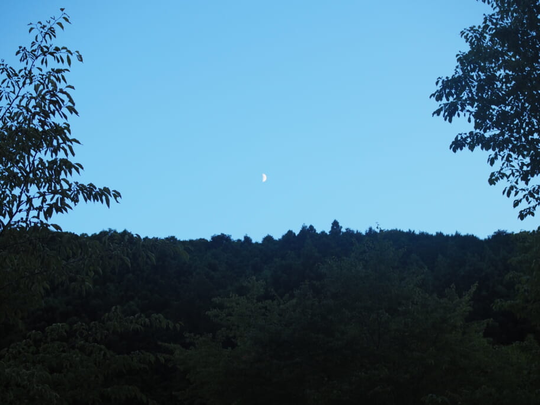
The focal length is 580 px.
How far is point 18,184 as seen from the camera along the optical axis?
724 centimetres

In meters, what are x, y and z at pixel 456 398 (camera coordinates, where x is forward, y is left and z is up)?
(18.36, -5.86, -6.14)

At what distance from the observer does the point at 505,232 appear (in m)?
62.4

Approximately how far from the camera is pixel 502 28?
36.6 ft

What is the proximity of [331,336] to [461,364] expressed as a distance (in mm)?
4632

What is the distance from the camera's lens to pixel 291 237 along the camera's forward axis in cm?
6459

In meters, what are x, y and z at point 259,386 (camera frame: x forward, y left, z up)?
(23.09, 0.40, -7.27)

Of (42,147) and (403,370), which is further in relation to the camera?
(403,370)

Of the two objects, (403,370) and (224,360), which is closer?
(403,370)

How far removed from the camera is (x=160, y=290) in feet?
172

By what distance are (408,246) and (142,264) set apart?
1757 inches

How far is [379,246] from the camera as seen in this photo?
73.0 feet

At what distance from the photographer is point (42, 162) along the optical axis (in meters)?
7.34

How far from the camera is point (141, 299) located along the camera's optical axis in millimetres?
50125

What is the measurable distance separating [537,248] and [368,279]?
5851mm

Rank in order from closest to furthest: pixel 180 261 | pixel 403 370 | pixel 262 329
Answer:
pixel 403 370 → pixel 262 329 → pixel 180 261

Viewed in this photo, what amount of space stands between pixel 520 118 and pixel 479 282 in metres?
36.1

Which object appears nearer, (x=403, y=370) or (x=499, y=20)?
(x=499, y=20)

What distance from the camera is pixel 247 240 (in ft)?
225

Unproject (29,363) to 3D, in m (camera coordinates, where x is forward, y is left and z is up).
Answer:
(8.93, 3.69, -2.48)

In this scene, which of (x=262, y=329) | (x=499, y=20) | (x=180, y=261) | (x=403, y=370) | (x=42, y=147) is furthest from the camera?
(x=180, y=261)

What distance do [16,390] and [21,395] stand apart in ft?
0.62

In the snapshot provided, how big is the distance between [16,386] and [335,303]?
14.6 meters
